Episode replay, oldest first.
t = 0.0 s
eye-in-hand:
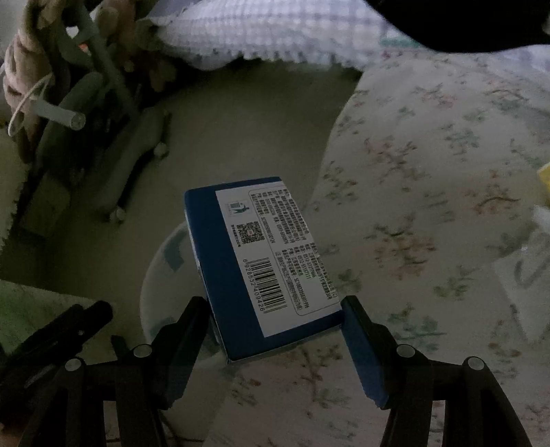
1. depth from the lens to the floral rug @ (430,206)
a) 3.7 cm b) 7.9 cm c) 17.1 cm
c)
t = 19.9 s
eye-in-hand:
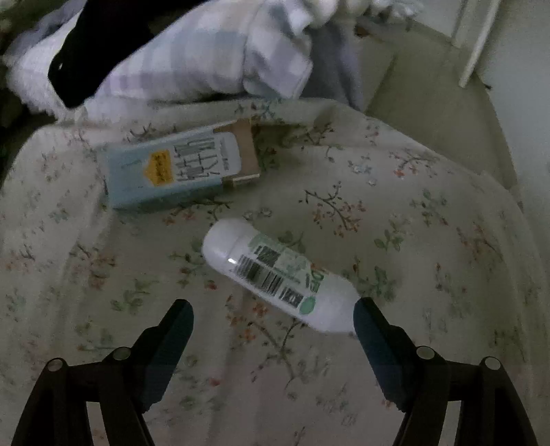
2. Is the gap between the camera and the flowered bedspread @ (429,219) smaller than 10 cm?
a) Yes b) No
b)
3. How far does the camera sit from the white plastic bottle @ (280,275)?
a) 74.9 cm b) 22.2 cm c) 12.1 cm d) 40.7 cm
c)
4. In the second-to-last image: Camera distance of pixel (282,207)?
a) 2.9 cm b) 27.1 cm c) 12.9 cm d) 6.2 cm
c)
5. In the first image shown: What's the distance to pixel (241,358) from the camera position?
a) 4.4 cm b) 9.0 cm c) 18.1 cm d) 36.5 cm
b)
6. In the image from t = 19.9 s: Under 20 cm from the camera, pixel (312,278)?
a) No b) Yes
b)
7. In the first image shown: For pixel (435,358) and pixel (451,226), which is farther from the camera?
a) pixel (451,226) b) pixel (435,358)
a)
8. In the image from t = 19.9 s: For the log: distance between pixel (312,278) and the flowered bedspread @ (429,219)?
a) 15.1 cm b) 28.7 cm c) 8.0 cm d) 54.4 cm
a)
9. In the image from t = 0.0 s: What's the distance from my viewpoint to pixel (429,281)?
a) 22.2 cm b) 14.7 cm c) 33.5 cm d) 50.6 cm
b)
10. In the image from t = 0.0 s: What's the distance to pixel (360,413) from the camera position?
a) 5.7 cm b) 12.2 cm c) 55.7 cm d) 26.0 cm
b)
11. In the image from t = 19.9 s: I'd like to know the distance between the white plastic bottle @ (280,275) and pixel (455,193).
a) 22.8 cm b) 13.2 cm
a)
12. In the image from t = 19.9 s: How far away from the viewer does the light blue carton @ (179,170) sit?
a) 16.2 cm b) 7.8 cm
a)
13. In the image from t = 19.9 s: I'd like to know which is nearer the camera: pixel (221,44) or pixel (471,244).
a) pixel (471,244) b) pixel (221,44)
b)
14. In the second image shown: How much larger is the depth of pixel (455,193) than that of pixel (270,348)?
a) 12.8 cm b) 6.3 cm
b)
